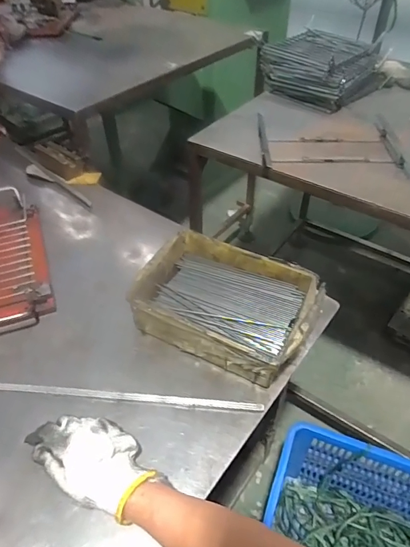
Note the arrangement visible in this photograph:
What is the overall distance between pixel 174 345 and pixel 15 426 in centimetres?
23.2

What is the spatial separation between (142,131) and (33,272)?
5.824 ft

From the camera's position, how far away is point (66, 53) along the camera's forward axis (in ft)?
4.096

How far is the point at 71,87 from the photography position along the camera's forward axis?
123.5 cm

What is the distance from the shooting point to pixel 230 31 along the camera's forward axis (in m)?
1.535

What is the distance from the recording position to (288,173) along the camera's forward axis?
789 mm

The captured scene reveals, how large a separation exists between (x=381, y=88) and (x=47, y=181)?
2.875ft

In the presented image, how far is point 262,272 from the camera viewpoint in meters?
0.647

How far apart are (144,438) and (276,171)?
1.765ft

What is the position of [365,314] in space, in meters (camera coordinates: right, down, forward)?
(0.627, 0.160, 1.598)

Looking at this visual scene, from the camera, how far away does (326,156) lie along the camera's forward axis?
813 mm

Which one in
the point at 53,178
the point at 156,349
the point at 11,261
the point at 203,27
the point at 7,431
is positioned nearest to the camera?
the point at 7,431

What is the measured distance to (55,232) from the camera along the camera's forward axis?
2.616 feet

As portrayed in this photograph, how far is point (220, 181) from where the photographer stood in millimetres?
2001

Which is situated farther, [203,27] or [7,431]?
[203,27]

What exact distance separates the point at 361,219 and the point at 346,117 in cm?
86.3

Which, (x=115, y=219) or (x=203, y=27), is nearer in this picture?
(x=115, y=219)

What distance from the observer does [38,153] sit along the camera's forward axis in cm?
95.0

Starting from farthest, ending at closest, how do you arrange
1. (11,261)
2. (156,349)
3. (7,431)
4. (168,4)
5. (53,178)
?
1. (168,4)
2. (53,178)
3. (11,261)
4. (156,349)
5. (7,431)

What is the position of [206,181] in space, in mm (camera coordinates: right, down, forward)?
(10, -452, 2002)

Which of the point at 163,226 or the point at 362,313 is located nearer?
the point at 163,226

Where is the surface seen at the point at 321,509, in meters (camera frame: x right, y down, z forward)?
(0.302, 0.610, 1.055)

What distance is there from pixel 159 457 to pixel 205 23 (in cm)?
153.1
